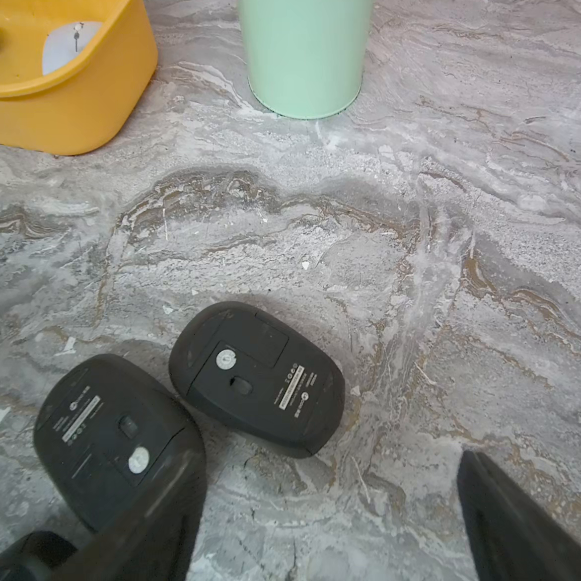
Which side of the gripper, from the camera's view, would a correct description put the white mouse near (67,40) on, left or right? left
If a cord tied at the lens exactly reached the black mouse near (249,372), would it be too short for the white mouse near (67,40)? yes
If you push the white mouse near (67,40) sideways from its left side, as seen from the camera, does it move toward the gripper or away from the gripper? toward the gripper
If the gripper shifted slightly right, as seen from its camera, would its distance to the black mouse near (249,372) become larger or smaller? larger
